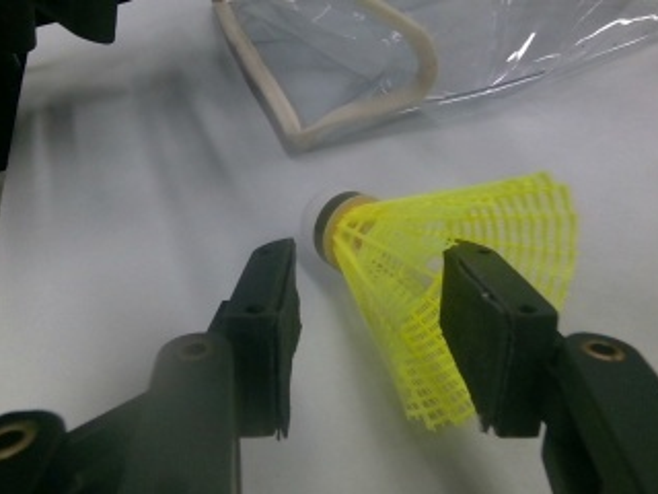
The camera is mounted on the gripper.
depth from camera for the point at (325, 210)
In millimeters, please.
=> 139 mm
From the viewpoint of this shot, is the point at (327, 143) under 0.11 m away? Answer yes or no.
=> no
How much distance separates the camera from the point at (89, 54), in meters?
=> 0.323 m
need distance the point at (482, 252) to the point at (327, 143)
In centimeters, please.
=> 13.0 cm
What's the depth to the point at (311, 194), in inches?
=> 7.4 in
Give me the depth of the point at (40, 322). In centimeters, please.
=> 16.8 cm
